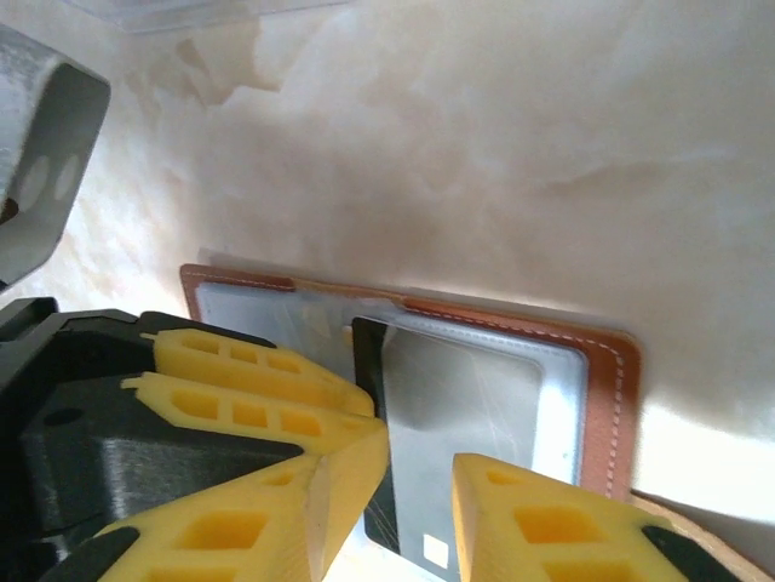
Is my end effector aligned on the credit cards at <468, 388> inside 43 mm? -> yep
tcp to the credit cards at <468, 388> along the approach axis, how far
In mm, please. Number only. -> 28
